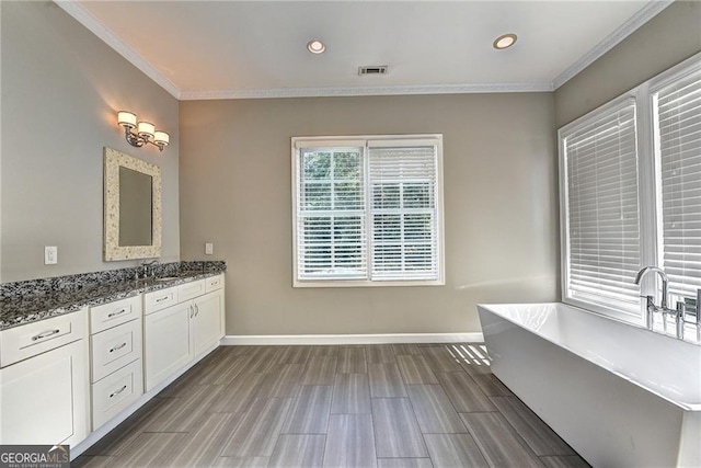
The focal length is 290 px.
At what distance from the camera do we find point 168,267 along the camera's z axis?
10.7 ft

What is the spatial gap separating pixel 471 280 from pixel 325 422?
230 centimetres

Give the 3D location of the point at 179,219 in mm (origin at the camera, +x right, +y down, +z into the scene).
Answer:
(-2061, -171, 3512)

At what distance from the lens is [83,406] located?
1697 millimetres

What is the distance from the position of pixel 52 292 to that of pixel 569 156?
4830mm

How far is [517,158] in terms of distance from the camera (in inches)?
137

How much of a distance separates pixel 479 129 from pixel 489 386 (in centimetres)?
277

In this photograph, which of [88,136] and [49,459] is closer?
[49,459]

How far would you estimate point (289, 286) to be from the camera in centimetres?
352

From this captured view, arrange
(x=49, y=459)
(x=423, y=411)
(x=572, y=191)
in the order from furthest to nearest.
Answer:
(x=572, y=191), (x=423, y=411), (x=49, y=459)

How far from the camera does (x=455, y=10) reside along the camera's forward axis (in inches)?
91.1

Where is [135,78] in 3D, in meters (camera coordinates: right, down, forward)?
(-2.10, -1.52, 2.86)

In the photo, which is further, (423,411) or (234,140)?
(234,140)

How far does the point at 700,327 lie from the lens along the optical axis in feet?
5.91

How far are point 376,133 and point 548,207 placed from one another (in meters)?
2.23

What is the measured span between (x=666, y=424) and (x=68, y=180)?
12.1ft

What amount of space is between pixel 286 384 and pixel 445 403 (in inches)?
53.1

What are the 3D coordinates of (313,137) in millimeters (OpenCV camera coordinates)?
(-441, -1158, 3508)

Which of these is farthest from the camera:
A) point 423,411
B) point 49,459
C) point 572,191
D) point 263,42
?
point 572,191

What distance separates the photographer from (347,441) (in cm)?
187

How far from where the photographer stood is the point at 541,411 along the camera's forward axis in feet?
6.51

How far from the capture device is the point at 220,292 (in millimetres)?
3391
